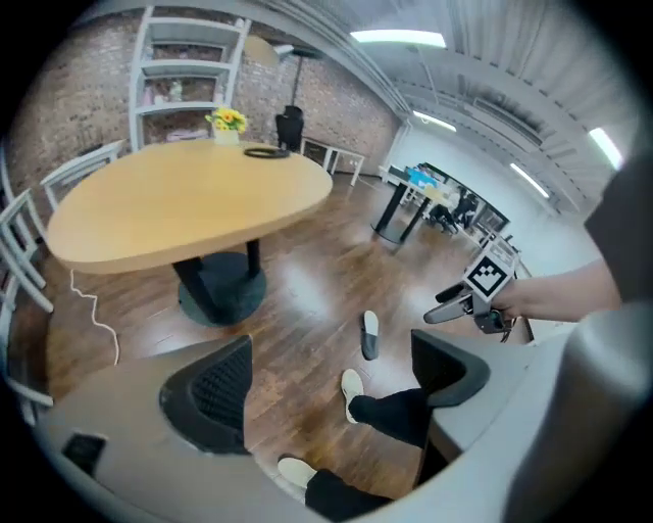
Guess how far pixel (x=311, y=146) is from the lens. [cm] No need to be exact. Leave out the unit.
288
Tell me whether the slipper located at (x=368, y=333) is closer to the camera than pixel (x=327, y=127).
yes
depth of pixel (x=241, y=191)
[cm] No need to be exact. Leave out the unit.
29
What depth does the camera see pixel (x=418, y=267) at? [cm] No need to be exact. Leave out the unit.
187
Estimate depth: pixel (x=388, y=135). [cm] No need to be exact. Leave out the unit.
446
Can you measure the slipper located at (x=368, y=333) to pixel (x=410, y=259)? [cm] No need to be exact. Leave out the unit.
135
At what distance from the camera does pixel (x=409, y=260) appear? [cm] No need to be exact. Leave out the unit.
189
